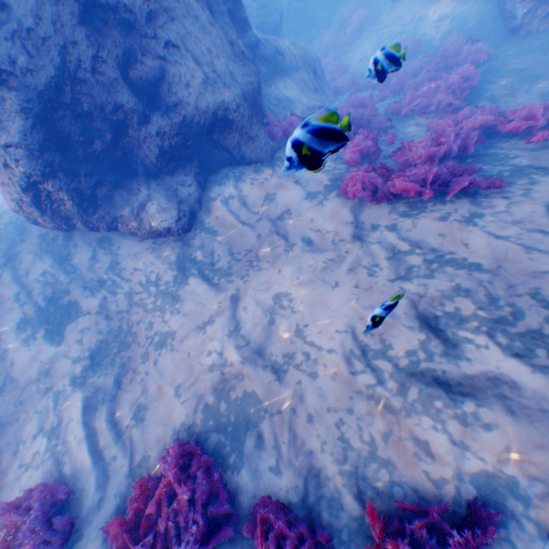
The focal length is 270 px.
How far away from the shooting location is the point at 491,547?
2500 mm

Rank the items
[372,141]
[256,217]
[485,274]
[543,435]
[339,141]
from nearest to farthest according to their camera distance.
[339,141], [543,435], [485,274], [256,217], [372,141]

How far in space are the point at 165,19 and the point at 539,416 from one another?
921 centimetres

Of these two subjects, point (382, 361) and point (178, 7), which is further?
point (178, 7)

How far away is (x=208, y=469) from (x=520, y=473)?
138 inches

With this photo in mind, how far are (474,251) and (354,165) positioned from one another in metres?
3.70

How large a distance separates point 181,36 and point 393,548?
9226 mm

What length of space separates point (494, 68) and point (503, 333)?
33.3ft

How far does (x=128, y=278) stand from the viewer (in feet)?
22.5

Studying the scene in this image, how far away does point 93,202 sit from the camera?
6.70m

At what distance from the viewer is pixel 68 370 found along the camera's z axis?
19.6 feet

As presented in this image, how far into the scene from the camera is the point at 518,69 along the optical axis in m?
8.34

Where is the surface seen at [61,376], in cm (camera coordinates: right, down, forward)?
(-462, 220, 595)

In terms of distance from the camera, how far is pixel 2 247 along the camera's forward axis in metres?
7.80

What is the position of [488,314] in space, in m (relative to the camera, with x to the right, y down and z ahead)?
(2.80, 0.52, 3.59)

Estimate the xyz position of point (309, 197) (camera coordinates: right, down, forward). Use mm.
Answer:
(805, -1779, 6359)

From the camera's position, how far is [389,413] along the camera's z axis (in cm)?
338

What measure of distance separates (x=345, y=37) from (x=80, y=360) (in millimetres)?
19958

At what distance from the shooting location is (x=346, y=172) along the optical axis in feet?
22.2

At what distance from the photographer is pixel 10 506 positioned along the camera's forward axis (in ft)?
13.7

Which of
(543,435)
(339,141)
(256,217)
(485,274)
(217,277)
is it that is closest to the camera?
(339,141)

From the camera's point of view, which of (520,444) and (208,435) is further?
(208,435)

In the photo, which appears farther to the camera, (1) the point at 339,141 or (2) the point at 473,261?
(2) the point at 473,261
